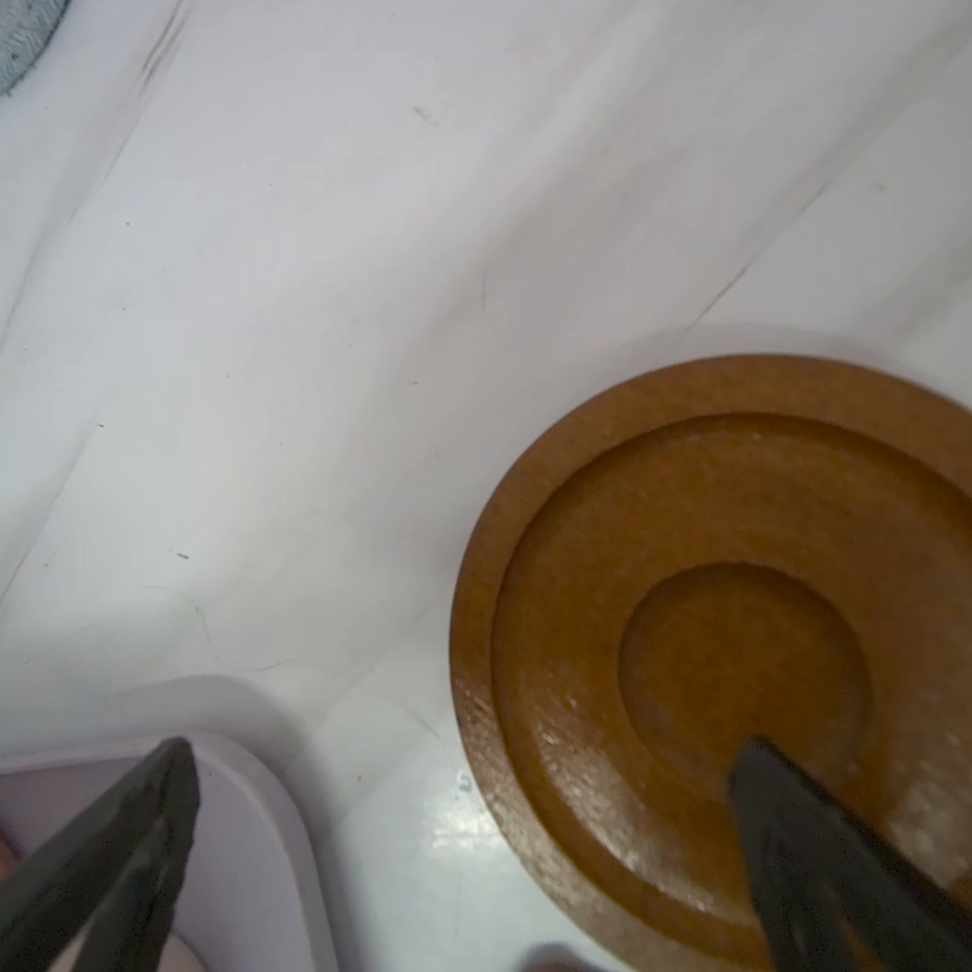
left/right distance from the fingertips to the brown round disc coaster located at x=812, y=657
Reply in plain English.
About 6.4 centimetres right.
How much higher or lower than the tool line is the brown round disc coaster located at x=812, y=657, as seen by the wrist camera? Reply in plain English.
I'd say 1.5 centimetres up.
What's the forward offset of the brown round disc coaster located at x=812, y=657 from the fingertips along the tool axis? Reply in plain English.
0.9 centimetres or so.
